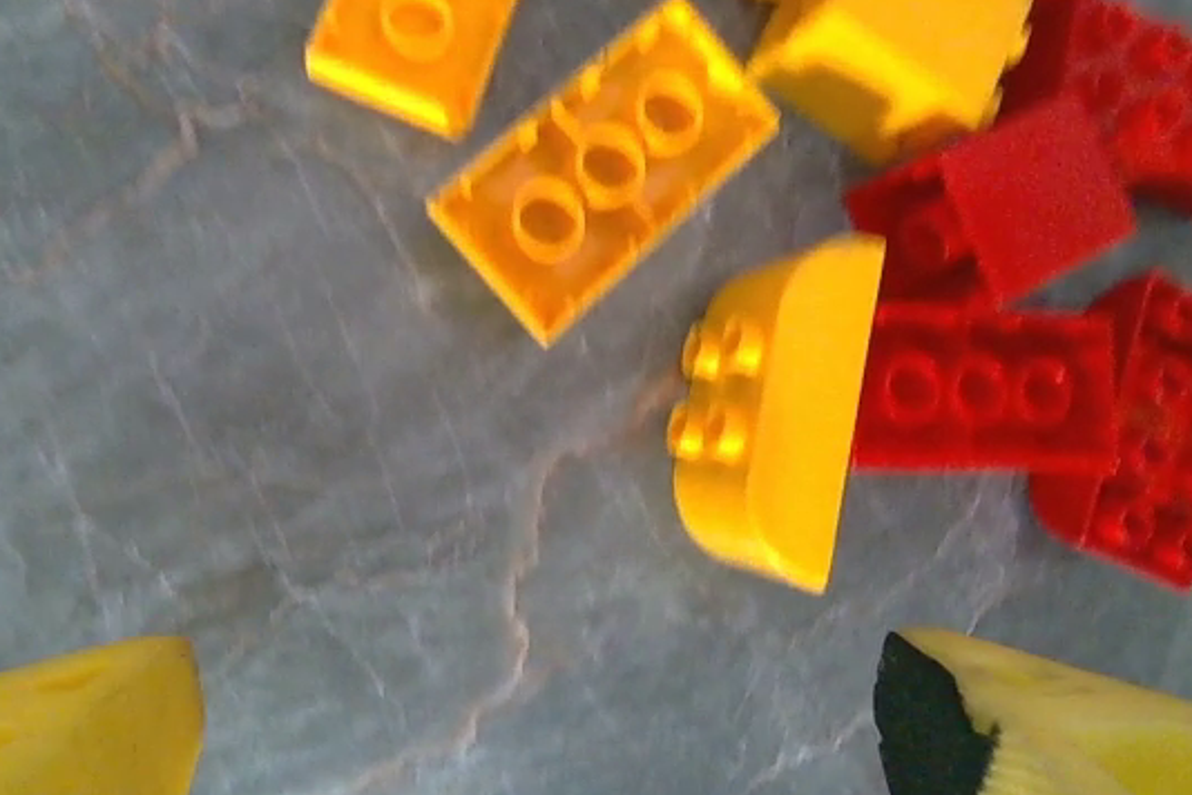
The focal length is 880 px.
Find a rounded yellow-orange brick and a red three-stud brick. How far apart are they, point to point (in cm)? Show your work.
Rounded yellow-orange brick: at (775, 405), depth ≈ 15.3 cm
Red three-stud brick: at (987, 385), depth ≈ 17.9 cm
Offset in the image plane ≈ 5.2 cm
Depth offset = 17.9 - 15.3 = 2.6 cm
Straight-line distance = √(offset in the image plane² + depth offset²) = √(5.2² + 2.6²) = 5.8 cm
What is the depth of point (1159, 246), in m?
0.218
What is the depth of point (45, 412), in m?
0.153
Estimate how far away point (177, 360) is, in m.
0.159
